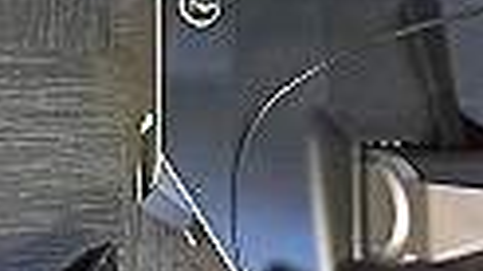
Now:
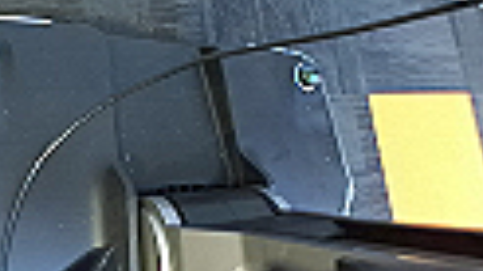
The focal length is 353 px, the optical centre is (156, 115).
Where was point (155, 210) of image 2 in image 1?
[384, 163]
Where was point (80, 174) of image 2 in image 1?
[296, 123]
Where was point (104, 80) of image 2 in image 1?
[316, 31]
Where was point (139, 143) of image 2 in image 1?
[345, 96]
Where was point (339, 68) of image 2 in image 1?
out of view
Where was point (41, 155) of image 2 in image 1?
[262, 102]
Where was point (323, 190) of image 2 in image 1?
out of view
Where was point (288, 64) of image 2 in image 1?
out of view
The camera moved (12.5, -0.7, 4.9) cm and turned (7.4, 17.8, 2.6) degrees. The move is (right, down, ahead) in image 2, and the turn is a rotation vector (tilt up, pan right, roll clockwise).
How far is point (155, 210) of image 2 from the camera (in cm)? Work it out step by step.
Match in image 1: (384, 163)
Lens distortion: small
With the camera's turn undone = (384, 163) rotated by (-7.4, -17.8, -2.6) degrees = (257, 194)
Disparity in x = 257 - 155 = 102 px
Pixels from centre = 257 - 156 = 101 px
Depth = (focal length · move right - pixels from centre · move ahead) / disparity = (353 · 12.5 - 101 · 4.9) / 102 = (4412.5 - 494.9) / 102 = 3917.6 / 102 = 38.4 cm
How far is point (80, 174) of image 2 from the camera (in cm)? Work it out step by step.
Match in image 1: (296, 123)
Lens distortion: small
With the camera's turn undone = (296, 123) rotated by (-7.4, -17.8, -2.6) degrees = (182, 164)
Disparity in x = 182 - 80 = 102 px
Pixels from centre = 182 - 156 = 26 px
Depth = (focal length · move right - pixels from centre · move ahead) / disparity = (353 · 12.5 - 26 · 4.9) / 102 = (4412.5 - 127.4) / 102 = 4285.1 / 102 = 42.0 cm
